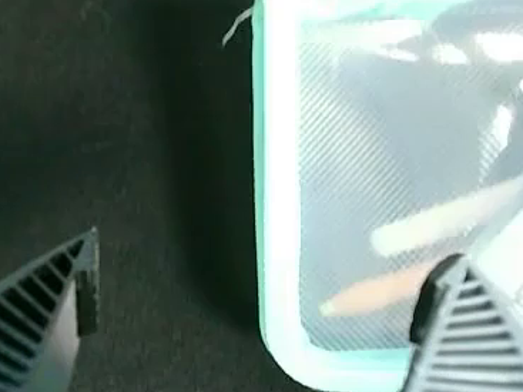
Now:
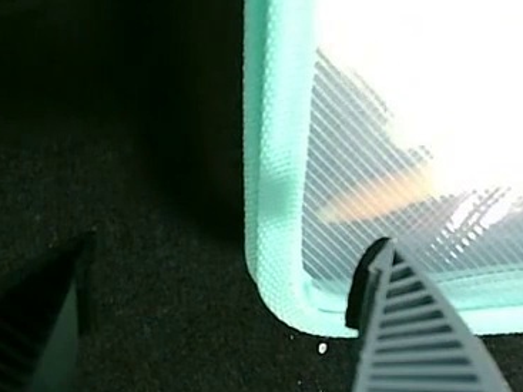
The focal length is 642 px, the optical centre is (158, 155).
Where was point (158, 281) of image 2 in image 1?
[192, 367]
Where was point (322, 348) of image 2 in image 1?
out of view
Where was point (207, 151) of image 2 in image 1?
[232, 257]
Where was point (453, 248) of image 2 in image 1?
hidden
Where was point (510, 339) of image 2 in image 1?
out of view
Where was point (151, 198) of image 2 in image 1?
[188, 294]
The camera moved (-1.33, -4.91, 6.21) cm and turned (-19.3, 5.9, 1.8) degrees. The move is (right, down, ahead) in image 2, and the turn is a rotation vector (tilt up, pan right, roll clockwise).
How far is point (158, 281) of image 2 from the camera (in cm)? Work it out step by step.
Match in image 1: (192, 367)
Lens distortion: small
Corrected for the turn = (192, 367) rotated by (19.3, -5.9, -1.8) degrees = (128, 143)
Disparity in y = 143 - 281 = -138 px
Pixels from centre = 143 - 155 = -12 px
Depth = (focal length * move down - pixels from centre * move ahead) / disparity = (642 * (-4.91) - (-12) * 6.21) / (-138) = (-3152.22 - (-74.52)) / (-138) = -3077.7 / (-138) = 22.3 cm
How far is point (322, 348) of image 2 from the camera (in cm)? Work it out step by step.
Match in image 1: out of view, so can't triangulate
Estimated depth: about 22.6 cm
